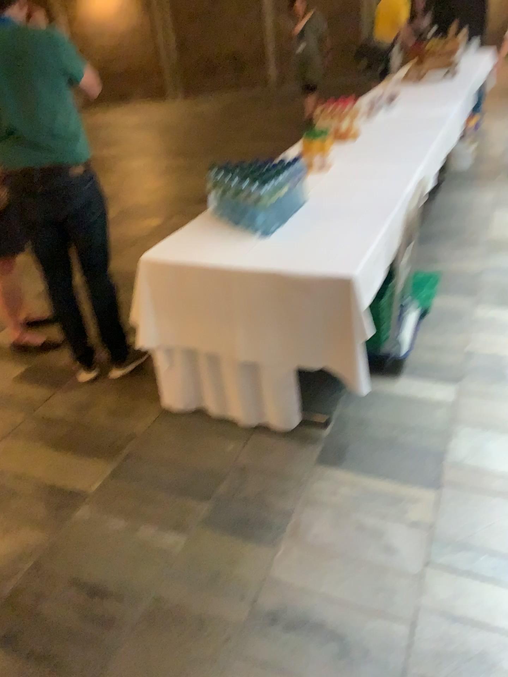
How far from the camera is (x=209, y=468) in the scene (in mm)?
2105

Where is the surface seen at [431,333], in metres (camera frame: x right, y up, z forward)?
(0.83, -0.01, 2.63)

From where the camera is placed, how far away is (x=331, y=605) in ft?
5.21

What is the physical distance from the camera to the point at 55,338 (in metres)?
3.01

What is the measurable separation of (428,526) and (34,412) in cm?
172

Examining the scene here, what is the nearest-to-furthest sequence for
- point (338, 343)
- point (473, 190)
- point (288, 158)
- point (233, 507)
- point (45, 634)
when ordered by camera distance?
point (45, 634)
point (233, 507)
point (338, 343)
point (288, 158)
point (473, 190)

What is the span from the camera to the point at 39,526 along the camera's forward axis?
1.97 metres

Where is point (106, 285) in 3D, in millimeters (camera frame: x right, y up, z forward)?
(-695, 215, 2660)

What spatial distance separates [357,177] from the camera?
7.92 feet

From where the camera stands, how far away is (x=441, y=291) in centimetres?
289

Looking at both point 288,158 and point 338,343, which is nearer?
point 338,343

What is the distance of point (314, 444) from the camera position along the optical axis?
214 centimetres

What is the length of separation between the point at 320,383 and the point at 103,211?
50.2 inches

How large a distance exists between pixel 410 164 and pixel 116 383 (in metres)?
1.66

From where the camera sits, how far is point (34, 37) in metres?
2.02

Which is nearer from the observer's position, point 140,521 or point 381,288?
point 140,521

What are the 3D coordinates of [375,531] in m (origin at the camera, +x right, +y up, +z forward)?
(0.39, -0.63, 1.78)

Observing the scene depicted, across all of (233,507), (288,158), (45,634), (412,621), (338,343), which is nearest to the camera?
(412,621)

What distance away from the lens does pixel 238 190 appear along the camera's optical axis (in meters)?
2.25

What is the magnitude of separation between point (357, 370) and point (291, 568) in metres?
0.78

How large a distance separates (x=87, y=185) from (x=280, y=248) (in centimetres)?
98

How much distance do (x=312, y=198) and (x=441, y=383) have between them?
93 centimetres

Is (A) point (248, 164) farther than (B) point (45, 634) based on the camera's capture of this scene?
Yes
